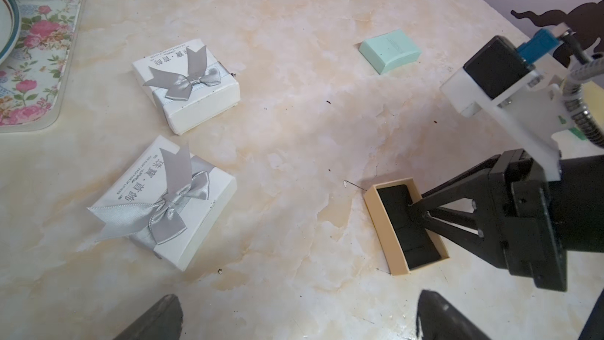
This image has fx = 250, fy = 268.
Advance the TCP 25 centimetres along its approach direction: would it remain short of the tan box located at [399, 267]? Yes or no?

No.

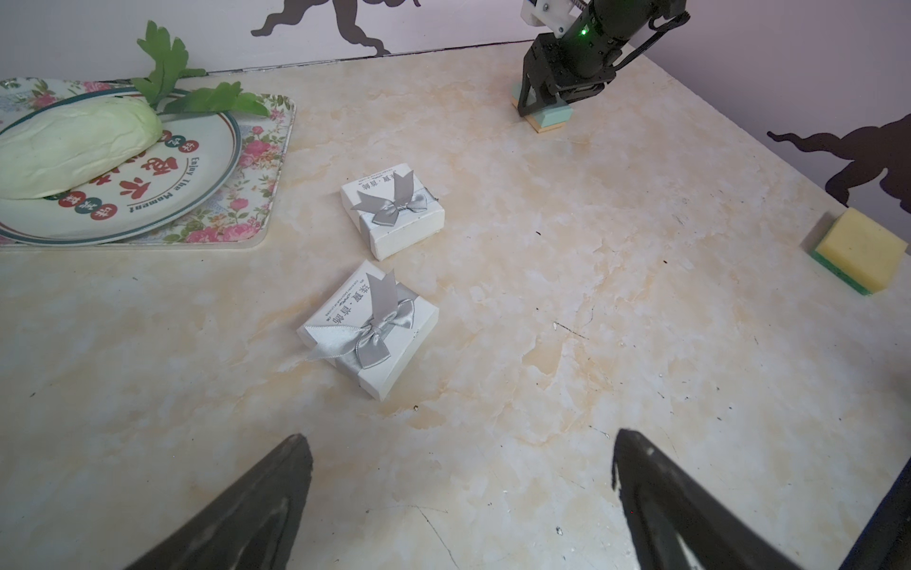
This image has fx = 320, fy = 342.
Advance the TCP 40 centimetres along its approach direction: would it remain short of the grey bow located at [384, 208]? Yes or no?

No.

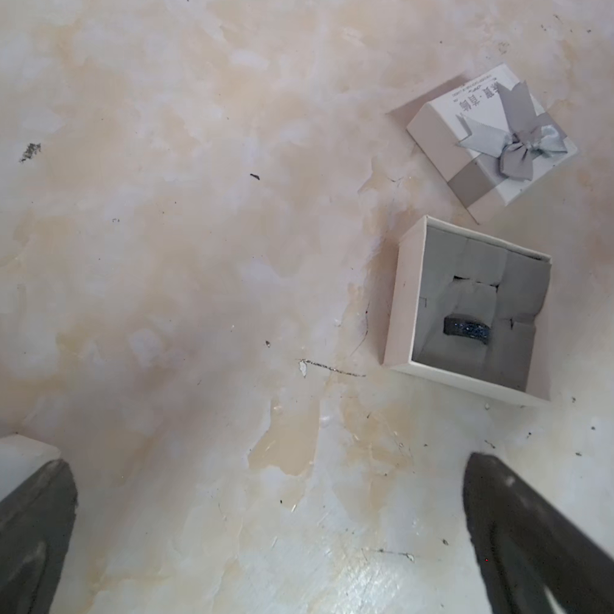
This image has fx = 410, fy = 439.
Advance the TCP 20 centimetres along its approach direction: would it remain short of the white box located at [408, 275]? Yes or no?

No.

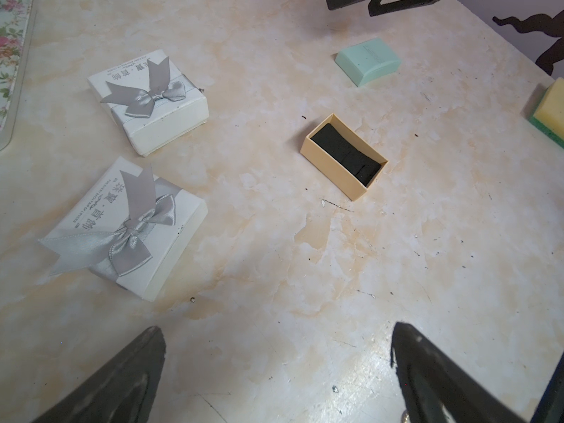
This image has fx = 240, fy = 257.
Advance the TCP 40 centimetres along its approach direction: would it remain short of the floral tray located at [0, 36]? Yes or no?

No.

